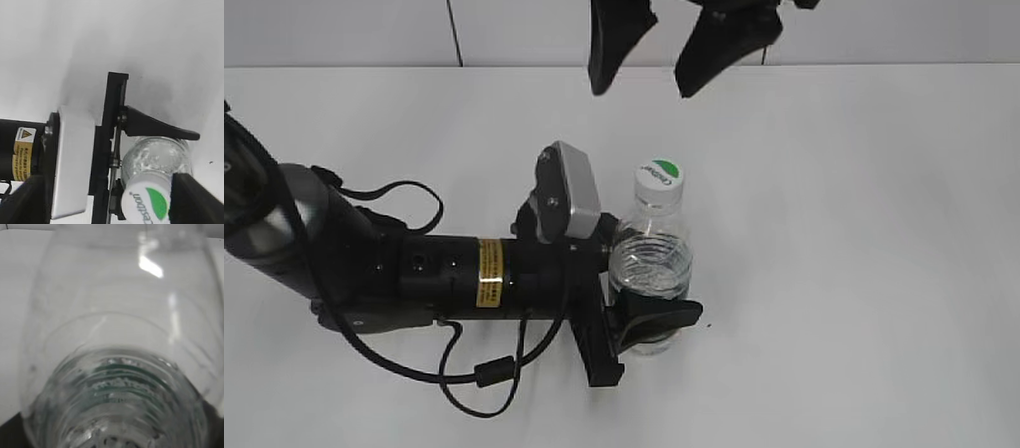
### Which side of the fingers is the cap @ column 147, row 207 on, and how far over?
Right 2.3 cm.

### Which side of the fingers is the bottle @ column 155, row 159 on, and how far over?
Right 3.9 cm.

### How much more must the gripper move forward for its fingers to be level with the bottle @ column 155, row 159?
10.5 cm.

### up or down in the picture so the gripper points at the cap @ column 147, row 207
Down.

